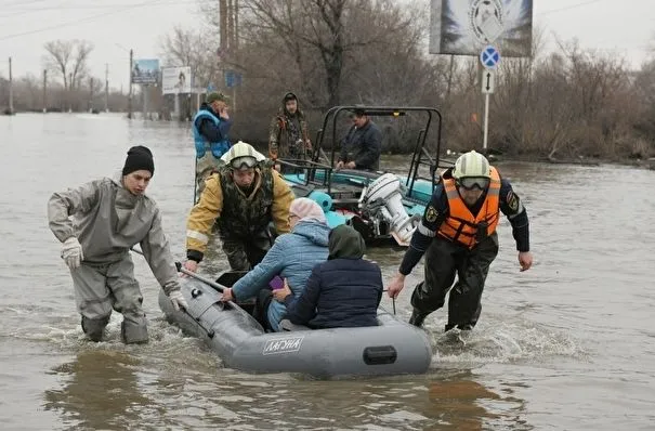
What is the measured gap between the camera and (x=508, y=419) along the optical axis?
6.42 m

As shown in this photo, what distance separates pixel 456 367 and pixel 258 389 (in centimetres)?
162

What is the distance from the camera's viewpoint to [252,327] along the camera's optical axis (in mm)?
7449

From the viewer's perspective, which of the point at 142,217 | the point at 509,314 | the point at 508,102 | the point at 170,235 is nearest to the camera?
the point at 142,217

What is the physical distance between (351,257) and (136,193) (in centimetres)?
159

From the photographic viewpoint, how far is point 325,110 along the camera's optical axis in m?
38.2

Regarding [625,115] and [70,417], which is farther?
[625,115]

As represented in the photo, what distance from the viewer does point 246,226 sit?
917 centimetres

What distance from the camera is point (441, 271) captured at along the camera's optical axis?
8.07 metres

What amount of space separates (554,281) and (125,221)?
19.9 feet

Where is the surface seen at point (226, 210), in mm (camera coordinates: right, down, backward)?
(-867, -42, -9055)

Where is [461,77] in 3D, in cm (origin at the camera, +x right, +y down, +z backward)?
(583, -600, -4569)

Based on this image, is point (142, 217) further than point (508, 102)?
No

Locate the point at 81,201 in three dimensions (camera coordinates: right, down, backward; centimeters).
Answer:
(-169, -9, -721)

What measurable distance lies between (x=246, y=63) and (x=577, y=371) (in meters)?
32.1

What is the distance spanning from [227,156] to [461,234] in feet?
7.40

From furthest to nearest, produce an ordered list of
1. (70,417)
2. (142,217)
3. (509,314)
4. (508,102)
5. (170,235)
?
(508,102)
(170,235)
(509,314)
(142,217)
(70,417)

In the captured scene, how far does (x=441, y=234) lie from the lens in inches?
313

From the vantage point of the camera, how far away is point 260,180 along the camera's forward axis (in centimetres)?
891

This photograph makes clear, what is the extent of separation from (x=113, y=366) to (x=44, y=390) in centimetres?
65

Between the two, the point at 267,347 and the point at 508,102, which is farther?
the point at 508,102

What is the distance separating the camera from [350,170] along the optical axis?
1466 cm

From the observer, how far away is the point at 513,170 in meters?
29.3
